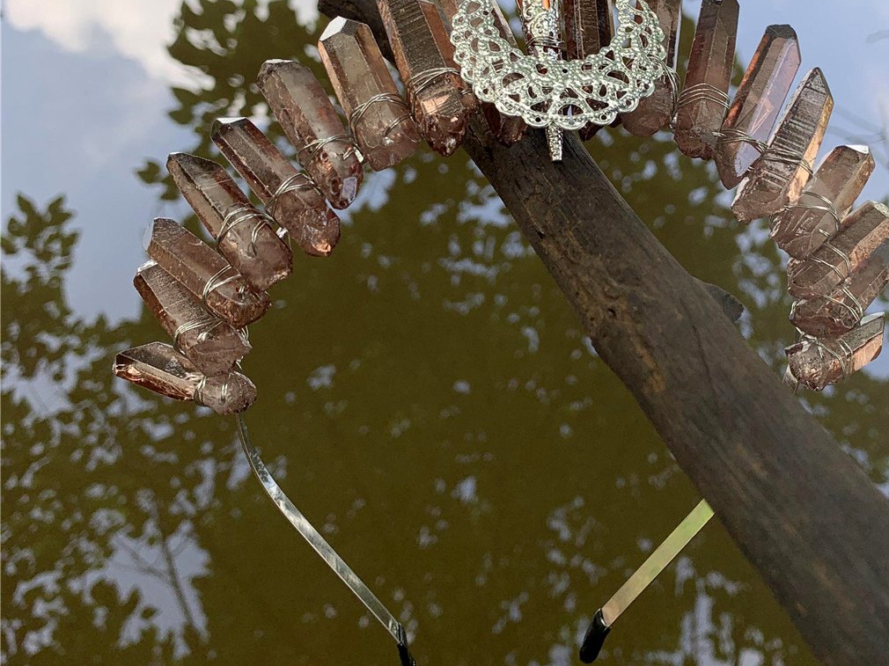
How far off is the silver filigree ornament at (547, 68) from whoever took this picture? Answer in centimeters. 33.9 centimeters.
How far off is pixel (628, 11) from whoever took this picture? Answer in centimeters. 35.1 centimeters.
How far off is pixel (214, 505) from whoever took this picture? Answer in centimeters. 50.5 centimeters.
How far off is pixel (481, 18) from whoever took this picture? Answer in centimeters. 34.3 centimeters.
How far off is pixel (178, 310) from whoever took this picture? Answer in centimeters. 34.6 centimeters.
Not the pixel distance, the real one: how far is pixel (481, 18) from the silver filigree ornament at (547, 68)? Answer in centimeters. 2.0 centimeters.
